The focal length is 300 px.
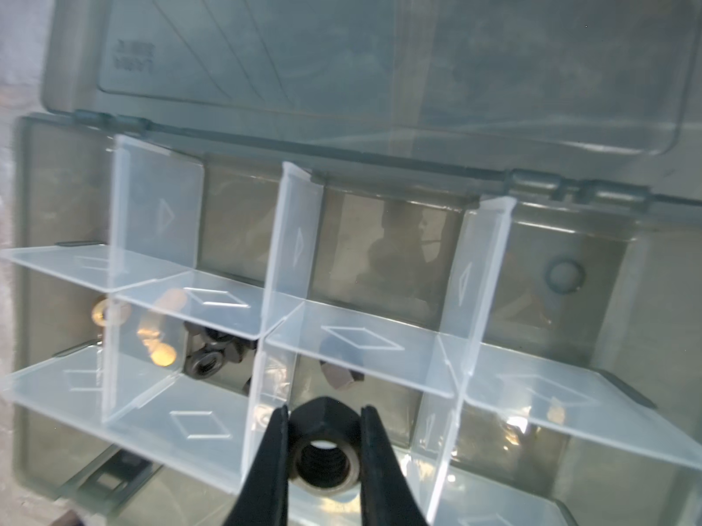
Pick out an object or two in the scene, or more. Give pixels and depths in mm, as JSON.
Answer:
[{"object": "black hex nut", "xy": [324, 425], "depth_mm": 85}]

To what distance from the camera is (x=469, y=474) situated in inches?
6.35

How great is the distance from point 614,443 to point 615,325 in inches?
2.59

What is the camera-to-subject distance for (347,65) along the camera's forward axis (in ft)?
0.486

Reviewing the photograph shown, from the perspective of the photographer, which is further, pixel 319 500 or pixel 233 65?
pixel 233 65

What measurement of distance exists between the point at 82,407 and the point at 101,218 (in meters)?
0.106

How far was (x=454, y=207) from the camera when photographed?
0.146m

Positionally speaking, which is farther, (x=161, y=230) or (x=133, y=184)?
(x=161, y=230)

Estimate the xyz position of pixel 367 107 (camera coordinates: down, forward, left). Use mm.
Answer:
(-74, 149, -8)

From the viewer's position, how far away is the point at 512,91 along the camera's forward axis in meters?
0.140

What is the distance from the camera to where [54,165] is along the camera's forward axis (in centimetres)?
14.7

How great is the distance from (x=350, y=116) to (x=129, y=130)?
0.105 m

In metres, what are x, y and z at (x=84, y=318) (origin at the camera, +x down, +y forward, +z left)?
(0.034, 0.181, 0.176)

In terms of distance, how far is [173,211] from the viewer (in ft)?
0.483

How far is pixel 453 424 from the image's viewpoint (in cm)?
10.4

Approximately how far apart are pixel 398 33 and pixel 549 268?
0.127 metres

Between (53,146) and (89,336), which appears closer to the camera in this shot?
(53,146)

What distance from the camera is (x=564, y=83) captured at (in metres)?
0.136
